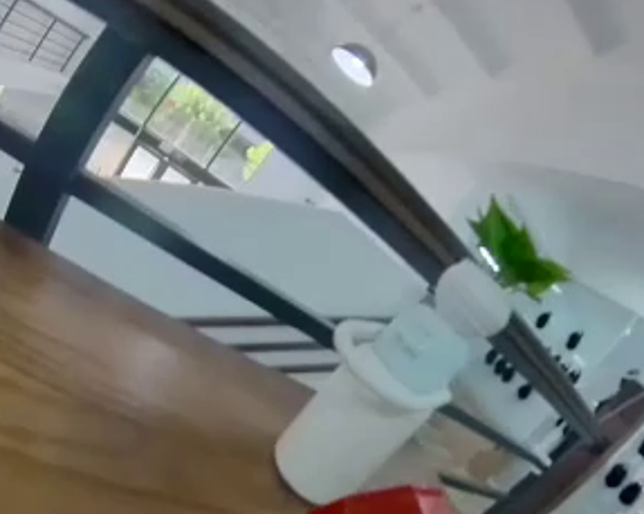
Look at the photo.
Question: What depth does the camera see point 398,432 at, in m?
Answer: Approximately 0.23m.

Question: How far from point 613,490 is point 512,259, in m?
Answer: Approximately 3.33m.

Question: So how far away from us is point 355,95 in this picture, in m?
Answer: Approximately 5.45m.

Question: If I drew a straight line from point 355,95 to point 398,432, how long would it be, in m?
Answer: Approximately 5.90m.

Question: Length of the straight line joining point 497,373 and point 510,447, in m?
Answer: Approximately 3.07m.

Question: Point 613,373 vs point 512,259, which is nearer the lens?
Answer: Point 512,259.

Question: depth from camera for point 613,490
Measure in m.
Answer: Approximately 1.73m.

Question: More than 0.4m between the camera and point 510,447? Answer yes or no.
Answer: Yes.

